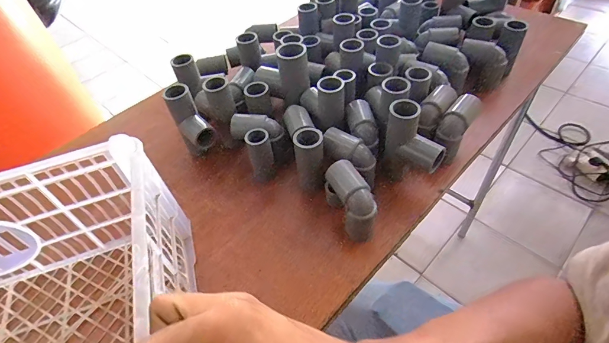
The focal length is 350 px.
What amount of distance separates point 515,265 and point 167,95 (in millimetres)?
1125

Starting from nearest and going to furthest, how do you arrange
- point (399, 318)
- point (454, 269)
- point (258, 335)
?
point (258, 335) < point (399, 318) < point (454, 269)

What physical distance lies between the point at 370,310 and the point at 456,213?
80.2 centimetres

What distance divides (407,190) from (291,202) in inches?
5.59

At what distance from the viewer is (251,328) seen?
0.169 meters

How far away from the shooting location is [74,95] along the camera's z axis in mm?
1010

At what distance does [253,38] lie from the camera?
0.528 metres

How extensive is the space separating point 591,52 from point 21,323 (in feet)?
8.951

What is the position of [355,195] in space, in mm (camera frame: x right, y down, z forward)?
(53, 25, 365)

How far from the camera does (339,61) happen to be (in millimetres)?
515

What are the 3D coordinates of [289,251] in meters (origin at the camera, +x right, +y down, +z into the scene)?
(-0.017, 0.089, 0.391)

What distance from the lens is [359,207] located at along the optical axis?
0.365 metres

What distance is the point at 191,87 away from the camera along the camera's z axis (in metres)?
0.507

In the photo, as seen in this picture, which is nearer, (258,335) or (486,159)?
(258,335)

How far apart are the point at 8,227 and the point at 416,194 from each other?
0.435 meters

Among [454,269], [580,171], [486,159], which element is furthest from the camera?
[580,171]

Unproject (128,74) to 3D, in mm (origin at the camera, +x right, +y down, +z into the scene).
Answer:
(-1021, -561, 2027)

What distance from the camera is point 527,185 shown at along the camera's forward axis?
1.279m

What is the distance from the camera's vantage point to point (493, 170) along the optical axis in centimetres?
96.3

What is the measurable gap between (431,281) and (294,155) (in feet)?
2.762

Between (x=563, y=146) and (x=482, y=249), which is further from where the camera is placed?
(x=563, y=146)

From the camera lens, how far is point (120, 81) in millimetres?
2016

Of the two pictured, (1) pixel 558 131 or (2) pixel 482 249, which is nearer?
(2) pixel 482 249
